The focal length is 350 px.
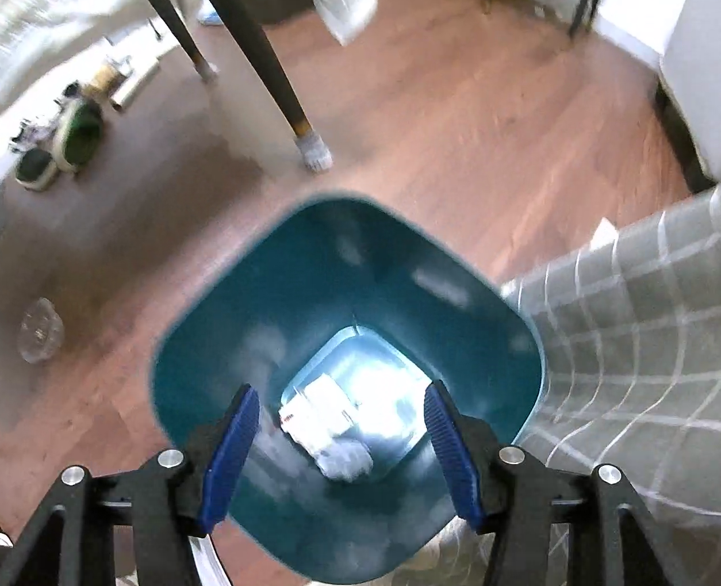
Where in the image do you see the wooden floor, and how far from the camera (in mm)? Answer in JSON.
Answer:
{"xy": [457, 138], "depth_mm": 645}

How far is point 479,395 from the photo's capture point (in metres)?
0.314

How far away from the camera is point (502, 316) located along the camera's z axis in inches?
9.00

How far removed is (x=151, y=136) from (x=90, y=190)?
0.213m

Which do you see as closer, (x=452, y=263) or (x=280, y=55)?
(x=452, y=263)

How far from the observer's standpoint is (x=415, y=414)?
456mm

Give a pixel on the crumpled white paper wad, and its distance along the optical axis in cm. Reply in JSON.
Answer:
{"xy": [345, 460], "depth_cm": 41.1}

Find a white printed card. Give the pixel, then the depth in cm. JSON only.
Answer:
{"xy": [310, 414], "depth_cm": 45.3}

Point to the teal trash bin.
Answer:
(342, 541)

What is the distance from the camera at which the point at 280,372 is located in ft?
1.478

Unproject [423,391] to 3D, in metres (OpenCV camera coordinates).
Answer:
(0.087, 0.135, 0.467)

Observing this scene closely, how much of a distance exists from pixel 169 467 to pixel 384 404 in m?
0.421

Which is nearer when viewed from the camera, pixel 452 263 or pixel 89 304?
pixel 452 263

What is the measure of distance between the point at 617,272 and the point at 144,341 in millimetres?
638

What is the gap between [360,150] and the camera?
64.2cm

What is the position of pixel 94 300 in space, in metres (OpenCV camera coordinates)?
(-0.528, 0.014, 0.558)

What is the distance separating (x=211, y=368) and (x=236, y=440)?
0.731 feet

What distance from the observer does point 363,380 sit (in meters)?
0.478

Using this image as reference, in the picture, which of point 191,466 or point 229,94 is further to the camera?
point 229,94

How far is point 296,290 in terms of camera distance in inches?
13.52

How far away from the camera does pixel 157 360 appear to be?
213 millimetres
